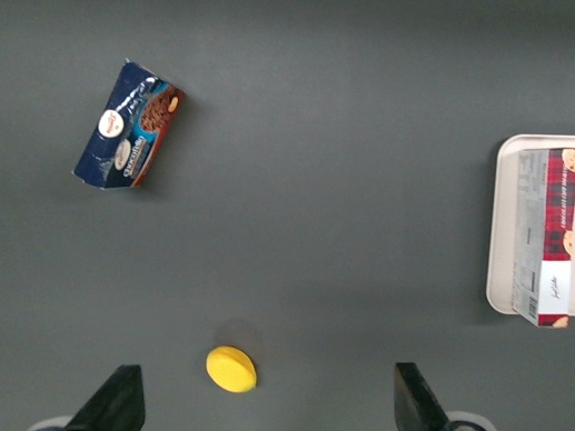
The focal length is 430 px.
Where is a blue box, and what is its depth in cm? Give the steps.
Pixel: (130, 124)
Endpoints: (101, 188), (156, 76)
Span in the image = √((156 - 101)² + (188 - 76)²) = 125 px
Physical span ≈ 15.3 cm
Distance from the camera = focal length · physical span / span in the image = 430 · 15.3 / 125 = 52.6 cm
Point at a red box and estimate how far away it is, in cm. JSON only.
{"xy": [545, 237], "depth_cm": 55.6}
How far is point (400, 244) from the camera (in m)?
0.648
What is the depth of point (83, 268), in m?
0.671
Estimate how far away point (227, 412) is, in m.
0.699
